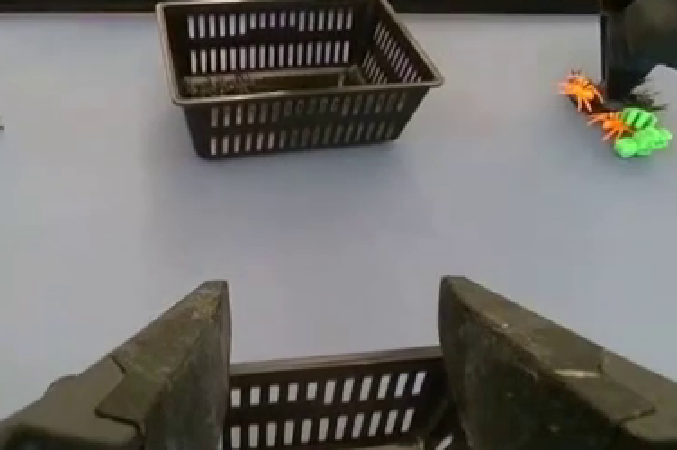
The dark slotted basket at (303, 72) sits 0.33 metres from the gripper's fingertips.
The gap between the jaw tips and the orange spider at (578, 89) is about 0.39 metres.
